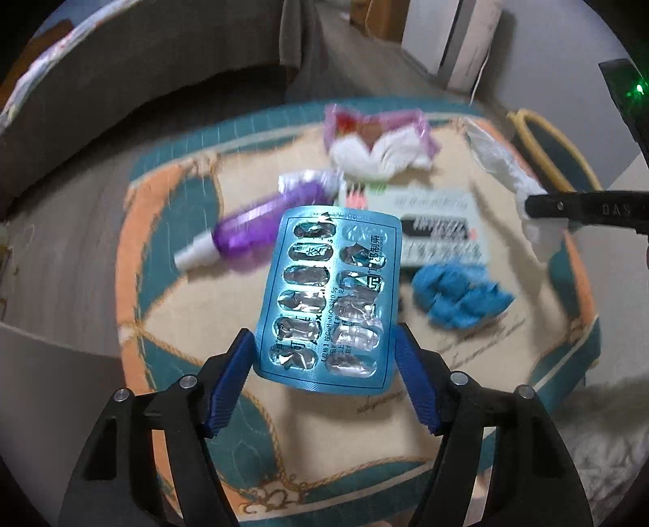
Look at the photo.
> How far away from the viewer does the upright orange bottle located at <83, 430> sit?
Not in frame
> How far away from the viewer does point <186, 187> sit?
Roughly 214mm
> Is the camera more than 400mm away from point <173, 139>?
Yes
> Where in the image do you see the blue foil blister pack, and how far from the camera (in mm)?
<329, 284>, 121mm
